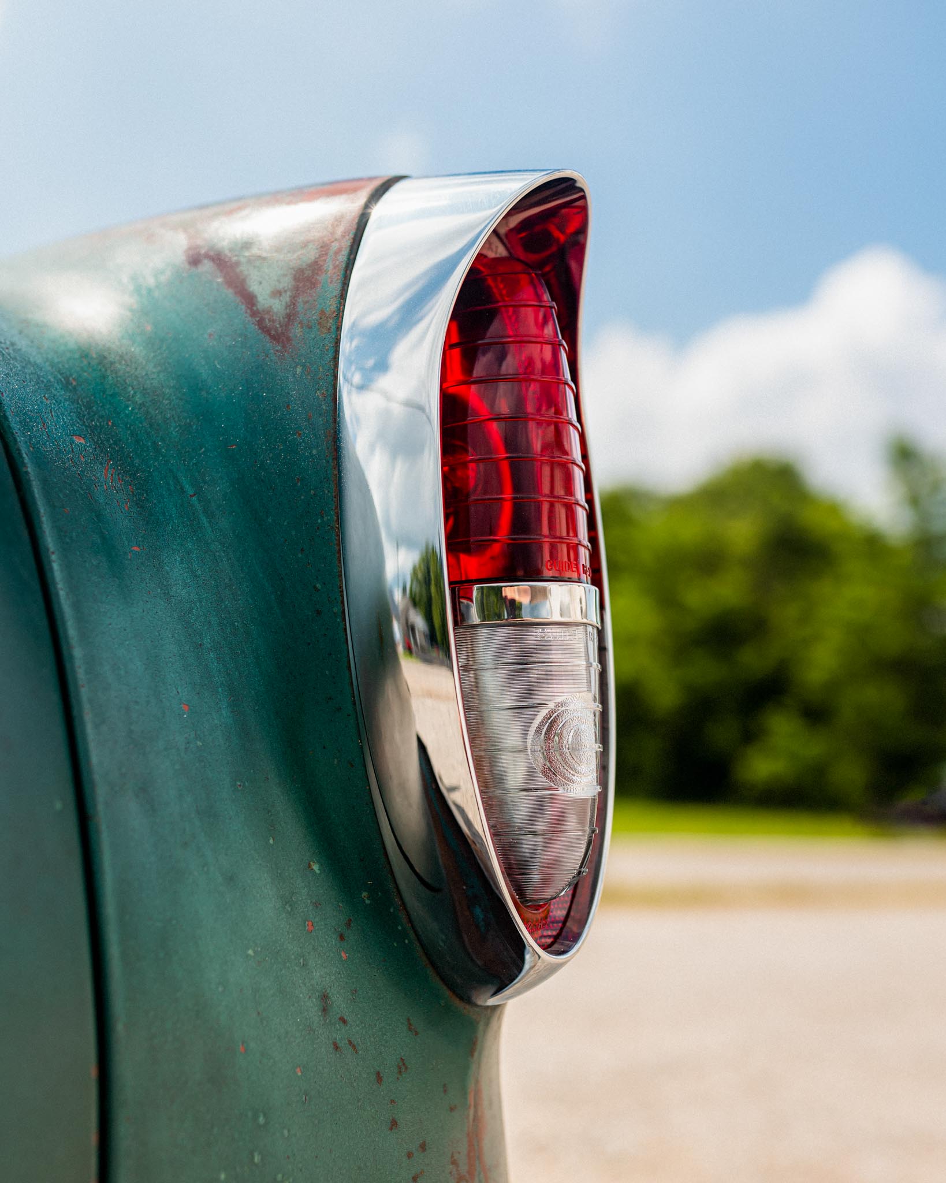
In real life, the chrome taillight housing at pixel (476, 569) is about 250 mm long.
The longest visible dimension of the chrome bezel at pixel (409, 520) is 250 mm.
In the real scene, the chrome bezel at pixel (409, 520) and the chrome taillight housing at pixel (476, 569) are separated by 31 mm, point to point.
